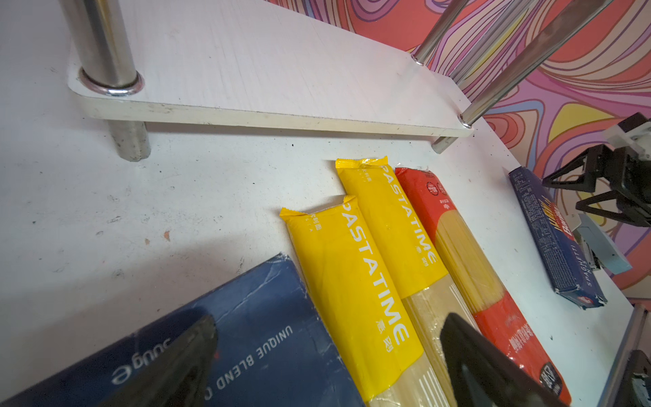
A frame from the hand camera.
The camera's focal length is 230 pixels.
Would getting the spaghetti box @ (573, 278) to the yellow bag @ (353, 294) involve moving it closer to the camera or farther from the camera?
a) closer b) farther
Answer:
a)
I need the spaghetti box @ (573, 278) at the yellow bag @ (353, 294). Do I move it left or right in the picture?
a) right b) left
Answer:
b)
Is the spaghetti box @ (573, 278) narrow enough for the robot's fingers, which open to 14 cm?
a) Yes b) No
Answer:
a)
